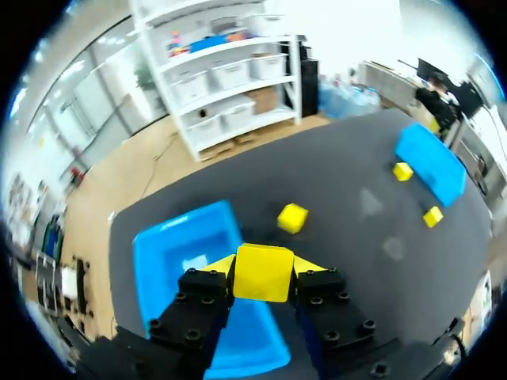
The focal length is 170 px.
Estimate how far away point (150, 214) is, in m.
0.32
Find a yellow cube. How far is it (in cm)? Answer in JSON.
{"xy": [293, 215], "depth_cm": 25.0}
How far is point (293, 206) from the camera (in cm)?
25.9
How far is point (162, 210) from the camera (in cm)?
32.2
